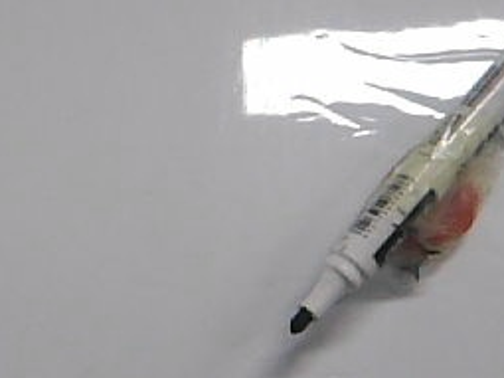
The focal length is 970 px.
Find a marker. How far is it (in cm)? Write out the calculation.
Location: (423, 179)
Opposite edges: (416, 147), (454, 181)
Span in pixels = √((454 − 416)² + (181 − 147)²) = 51 px
Real span ≈ 1.5 cm
Distance = focal length × real span ÷ span in pixels = 970 × 1.5 ÷ 51 = 28.5 cm
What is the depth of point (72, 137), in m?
0.32
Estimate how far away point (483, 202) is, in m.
0.31
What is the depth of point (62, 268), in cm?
30.7
